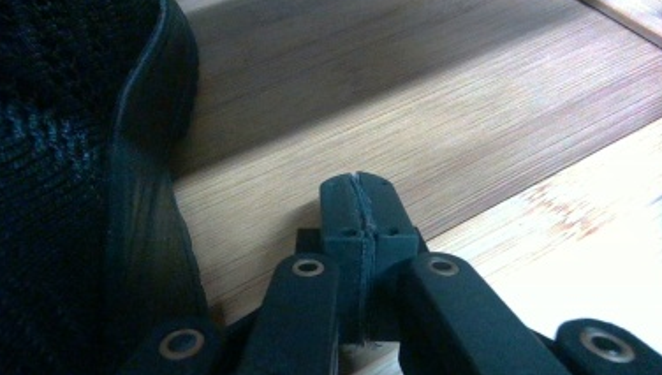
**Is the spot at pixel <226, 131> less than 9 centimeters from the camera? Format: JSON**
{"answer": false}

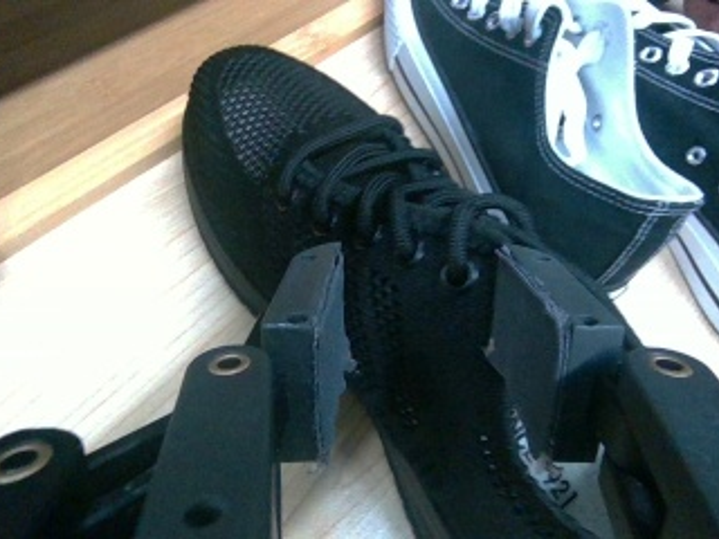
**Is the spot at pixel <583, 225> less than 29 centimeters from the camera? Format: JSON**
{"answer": true}

